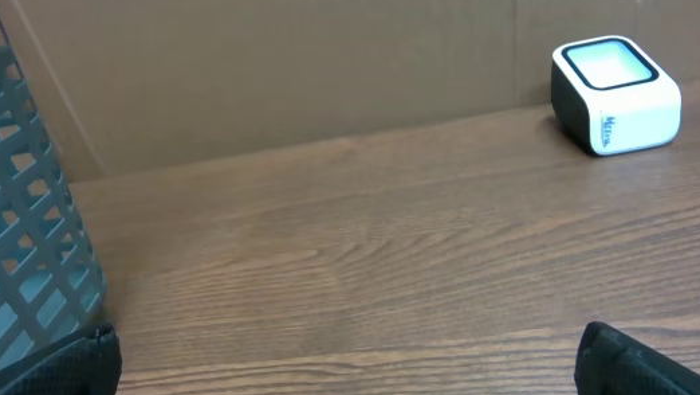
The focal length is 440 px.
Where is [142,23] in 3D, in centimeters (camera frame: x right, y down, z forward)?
(-28.2, -23.7, 58.1)

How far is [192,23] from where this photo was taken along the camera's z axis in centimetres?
57.8

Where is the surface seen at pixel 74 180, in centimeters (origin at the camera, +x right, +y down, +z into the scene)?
(-46.8, -2.8, 72.5)

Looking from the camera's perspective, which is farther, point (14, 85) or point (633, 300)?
point (633, 300)

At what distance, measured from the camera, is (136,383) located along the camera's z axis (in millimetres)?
311

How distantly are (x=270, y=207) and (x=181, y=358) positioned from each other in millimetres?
205

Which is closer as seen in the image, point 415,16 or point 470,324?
point 470,324

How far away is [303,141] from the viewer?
659 millimetres

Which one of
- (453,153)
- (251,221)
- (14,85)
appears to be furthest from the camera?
(453,153)

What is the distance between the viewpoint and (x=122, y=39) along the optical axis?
1.953 feet

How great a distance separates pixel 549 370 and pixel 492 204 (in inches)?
7.18

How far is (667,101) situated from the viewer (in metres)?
0.425

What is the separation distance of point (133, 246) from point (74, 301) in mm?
165

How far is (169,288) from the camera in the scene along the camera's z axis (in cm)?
40.0

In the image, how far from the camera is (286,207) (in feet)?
1.598

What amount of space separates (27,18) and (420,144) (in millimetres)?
568

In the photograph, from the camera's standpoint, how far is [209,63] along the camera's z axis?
1.986 feet

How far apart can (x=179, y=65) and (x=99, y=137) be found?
19.3 cm

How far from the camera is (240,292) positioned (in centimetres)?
37.6

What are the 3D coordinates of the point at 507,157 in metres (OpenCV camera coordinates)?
(0.176, -0.044, 0.489)

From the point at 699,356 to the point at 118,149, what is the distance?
738 millimetres

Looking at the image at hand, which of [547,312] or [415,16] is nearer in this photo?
[547,312]

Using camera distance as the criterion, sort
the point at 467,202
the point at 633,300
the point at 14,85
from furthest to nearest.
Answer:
the point at 467,202 > the point at 633,300 > the point at 14,85
